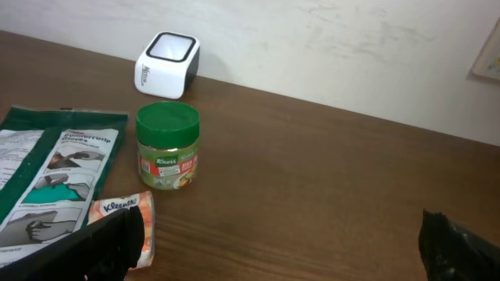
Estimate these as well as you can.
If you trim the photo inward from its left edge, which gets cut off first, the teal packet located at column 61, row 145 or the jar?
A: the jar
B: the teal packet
B
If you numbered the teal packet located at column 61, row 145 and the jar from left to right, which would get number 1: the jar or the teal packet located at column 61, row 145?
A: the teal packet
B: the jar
A
